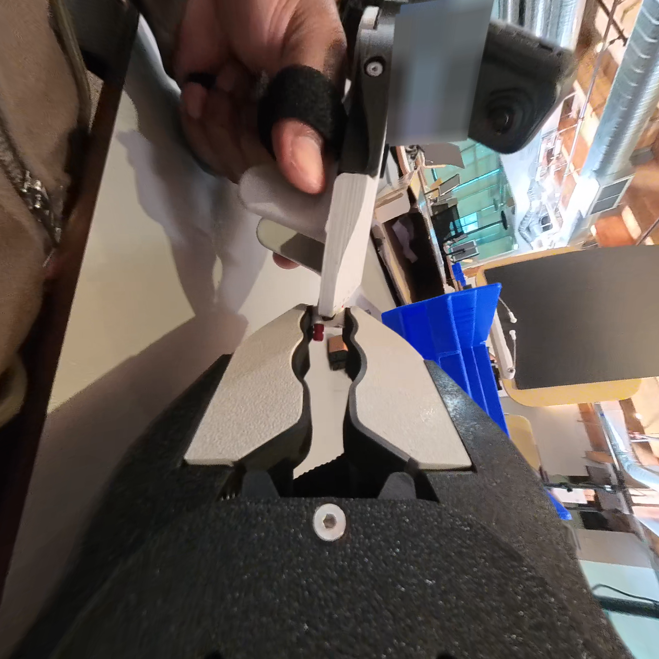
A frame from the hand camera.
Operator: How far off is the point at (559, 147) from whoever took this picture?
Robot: about 492.2 centimetres
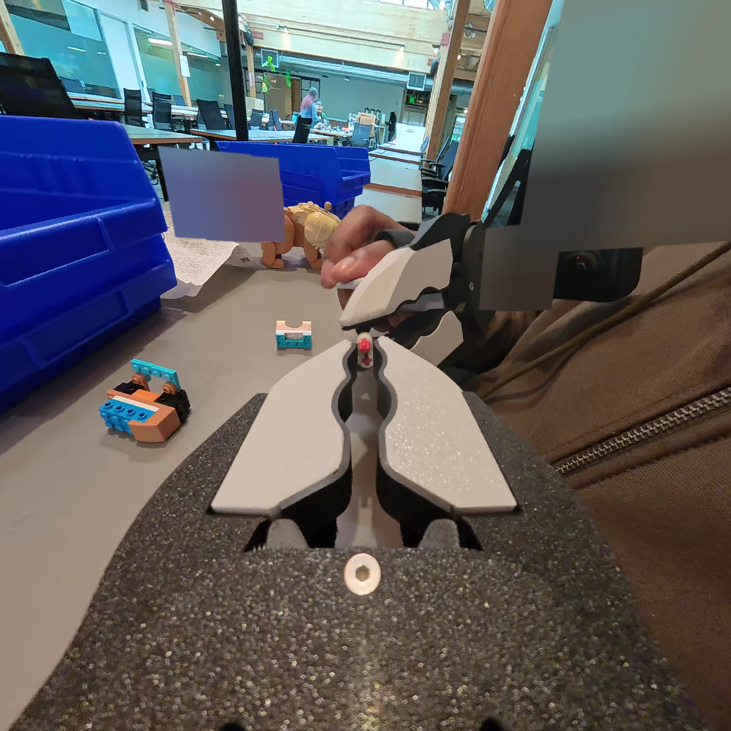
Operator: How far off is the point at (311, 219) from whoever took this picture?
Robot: about 40.7 centimetres
